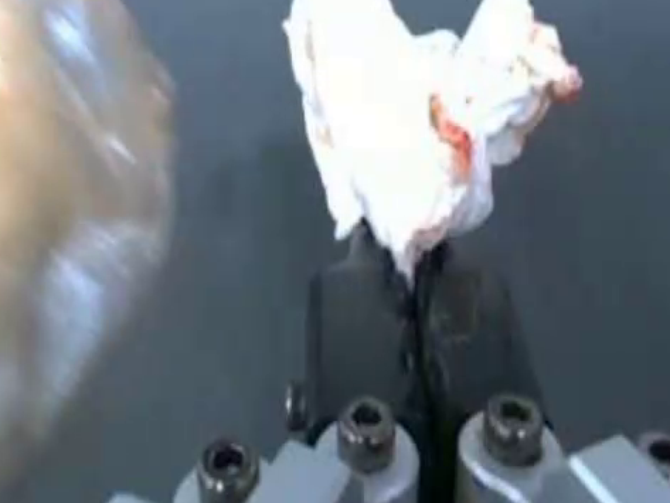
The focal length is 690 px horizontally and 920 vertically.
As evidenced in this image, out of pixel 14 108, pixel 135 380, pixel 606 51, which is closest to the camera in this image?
pixel 14 108

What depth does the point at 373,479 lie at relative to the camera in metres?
0.091

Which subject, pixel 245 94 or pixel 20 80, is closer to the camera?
pixel 20 80

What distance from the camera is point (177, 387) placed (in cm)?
12.3

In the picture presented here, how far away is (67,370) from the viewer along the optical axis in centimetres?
10.9

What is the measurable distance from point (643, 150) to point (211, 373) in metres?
0.109

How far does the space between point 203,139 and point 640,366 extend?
0.097m

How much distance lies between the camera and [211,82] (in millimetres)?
160

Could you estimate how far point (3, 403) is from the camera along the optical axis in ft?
0.336

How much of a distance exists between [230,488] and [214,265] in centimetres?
5.4

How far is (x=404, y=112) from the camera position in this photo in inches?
4.58

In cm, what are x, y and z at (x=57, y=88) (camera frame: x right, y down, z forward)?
(-4.3, -1.9, 10.6)

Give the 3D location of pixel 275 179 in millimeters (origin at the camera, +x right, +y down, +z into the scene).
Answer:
(-13, -12, 148)

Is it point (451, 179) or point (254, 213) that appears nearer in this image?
point (451, 179)

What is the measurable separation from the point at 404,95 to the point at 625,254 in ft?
0.208

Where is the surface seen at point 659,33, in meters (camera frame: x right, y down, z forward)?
(0.088, -0.044, 0.187)

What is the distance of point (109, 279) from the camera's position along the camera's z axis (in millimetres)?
111

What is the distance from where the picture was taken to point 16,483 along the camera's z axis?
0.366 feet

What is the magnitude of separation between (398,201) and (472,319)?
1.9 centimetres

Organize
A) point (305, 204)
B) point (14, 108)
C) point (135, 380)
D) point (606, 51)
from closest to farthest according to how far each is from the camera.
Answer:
1. point (14, 108)
2. point (135, 380)
3. point (305, 204)
4. point (606, 51)

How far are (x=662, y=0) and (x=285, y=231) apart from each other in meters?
0.125

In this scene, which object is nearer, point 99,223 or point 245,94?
point 99,223

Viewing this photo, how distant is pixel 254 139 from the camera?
0.153 meters
